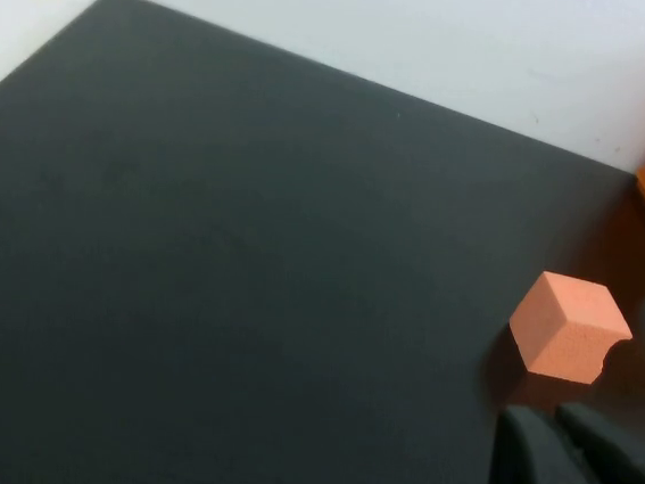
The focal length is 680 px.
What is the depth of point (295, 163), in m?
0.43
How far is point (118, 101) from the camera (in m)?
0.42
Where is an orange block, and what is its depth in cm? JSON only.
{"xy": [568, 327], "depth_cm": 32.3}
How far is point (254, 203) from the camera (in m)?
0.38
